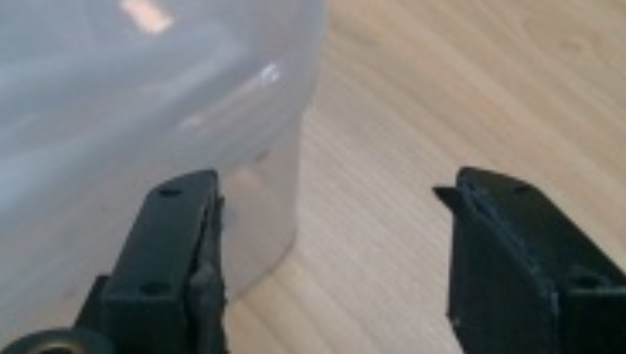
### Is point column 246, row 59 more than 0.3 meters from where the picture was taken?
no

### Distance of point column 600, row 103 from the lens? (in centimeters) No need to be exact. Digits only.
31

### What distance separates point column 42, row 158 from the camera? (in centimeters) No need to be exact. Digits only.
15

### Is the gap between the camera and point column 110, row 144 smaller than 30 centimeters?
yes

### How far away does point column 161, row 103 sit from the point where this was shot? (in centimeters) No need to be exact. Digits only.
16

